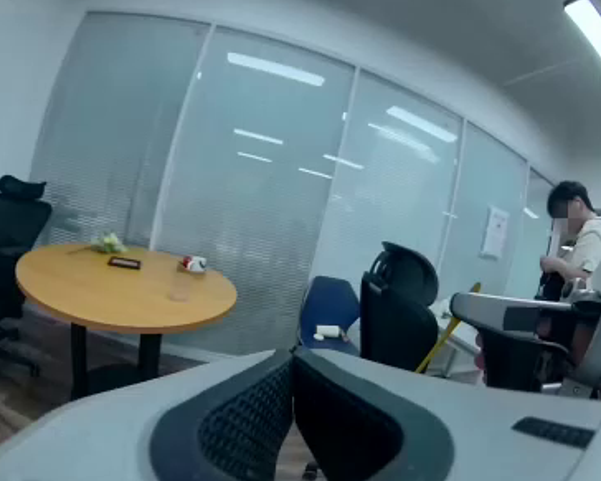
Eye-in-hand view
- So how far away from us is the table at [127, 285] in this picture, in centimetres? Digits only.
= 86.7
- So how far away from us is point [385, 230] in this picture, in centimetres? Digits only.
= 184.2
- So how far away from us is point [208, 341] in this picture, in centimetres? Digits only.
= 166.8
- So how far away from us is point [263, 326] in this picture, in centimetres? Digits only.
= 173.8
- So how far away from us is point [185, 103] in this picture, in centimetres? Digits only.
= 140.4
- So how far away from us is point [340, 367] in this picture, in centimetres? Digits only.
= 9.3
